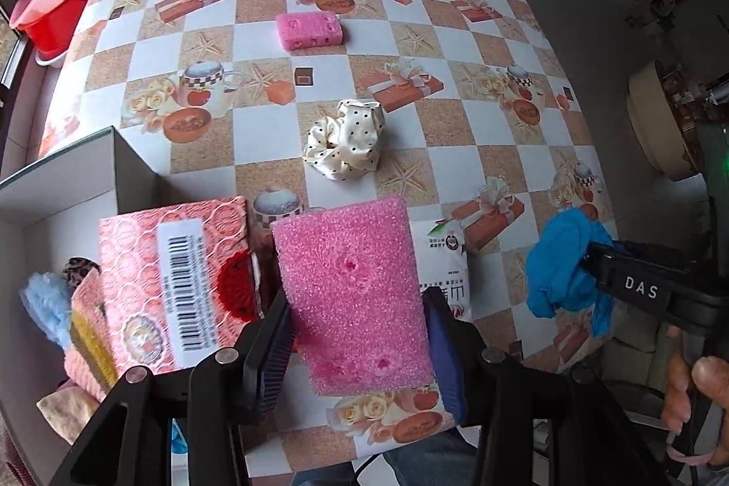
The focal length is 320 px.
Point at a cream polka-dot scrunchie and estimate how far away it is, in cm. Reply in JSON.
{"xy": [346, 142], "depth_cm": 26.3}
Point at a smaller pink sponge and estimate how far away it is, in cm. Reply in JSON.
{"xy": [310, 30], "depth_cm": 30.9}
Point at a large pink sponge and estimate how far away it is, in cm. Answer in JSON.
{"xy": [351, 292], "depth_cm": 10.4}
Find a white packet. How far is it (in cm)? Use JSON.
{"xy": [446, 261], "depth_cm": 23.8}
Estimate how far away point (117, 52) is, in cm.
26.8
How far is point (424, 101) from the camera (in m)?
0.34
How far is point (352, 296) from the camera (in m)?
0.10
